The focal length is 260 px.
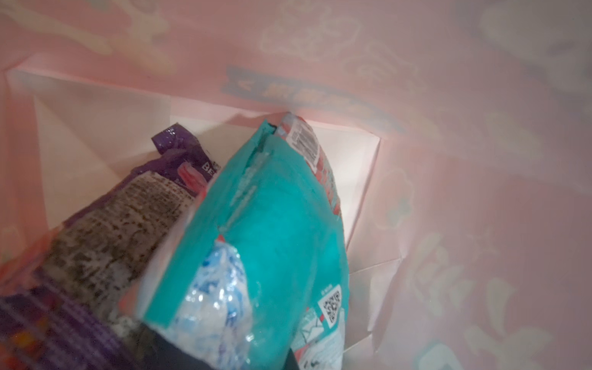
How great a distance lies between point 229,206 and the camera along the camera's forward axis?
0.083 m

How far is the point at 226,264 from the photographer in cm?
7.0

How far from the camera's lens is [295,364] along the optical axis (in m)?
0.076

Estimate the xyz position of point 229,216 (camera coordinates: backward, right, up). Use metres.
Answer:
(-0.081, -0.022, -0.010)

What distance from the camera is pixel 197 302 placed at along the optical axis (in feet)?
0.211

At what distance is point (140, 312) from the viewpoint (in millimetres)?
59

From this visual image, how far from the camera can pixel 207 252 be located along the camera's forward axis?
6.9 cm

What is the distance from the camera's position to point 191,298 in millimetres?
64

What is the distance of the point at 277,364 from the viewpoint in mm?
73

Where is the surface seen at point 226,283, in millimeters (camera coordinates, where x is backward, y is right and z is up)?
(-69, -20, -26)

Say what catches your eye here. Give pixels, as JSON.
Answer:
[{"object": "purple packet", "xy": [99, 252]}, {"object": "teal packet", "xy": [277, 235]}]
